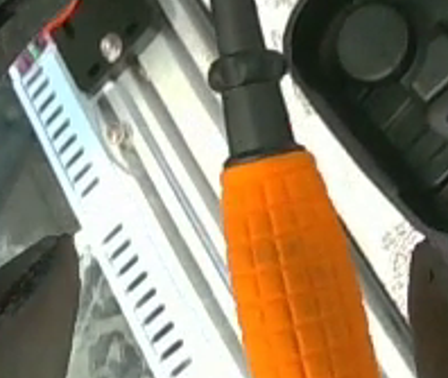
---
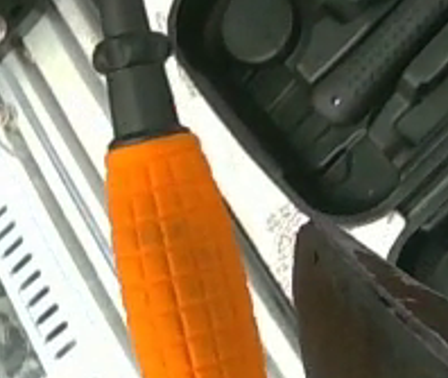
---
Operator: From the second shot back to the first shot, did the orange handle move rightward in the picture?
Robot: yes
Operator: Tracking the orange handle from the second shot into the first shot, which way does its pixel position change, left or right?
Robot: right
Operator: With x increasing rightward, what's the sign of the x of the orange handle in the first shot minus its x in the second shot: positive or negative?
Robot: positive
